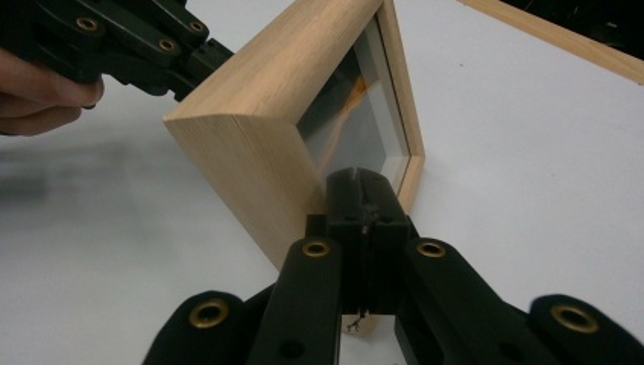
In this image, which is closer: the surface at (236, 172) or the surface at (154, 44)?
surface at (236, 172)
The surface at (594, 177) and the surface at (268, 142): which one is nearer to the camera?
surface at (268, 142)
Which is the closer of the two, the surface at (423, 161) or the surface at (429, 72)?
surface at (423, 161)
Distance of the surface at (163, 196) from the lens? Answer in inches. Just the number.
8.1
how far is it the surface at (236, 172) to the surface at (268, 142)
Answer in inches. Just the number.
0.6
